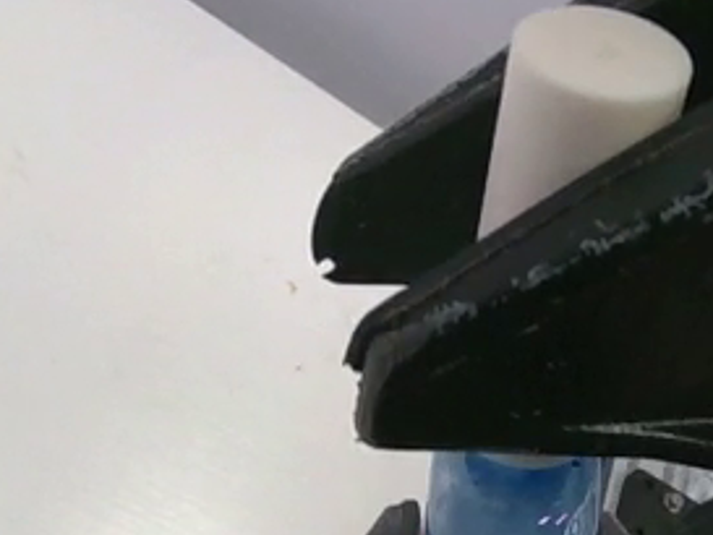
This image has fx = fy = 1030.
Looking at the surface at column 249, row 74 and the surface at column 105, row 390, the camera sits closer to the surface at column 105, row 390.
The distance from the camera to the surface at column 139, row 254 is 618 millimeters.
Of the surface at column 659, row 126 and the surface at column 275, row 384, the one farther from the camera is the surface at column 275, row 384.
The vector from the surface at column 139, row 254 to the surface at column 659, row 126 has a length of 555 millimeters.
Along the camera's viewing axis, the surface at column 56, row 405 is 545 millimeters out.
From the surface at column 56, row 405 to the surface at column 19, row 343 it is 39 millimeters.
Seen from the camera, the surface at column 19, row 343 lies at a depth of 556 millimeters.
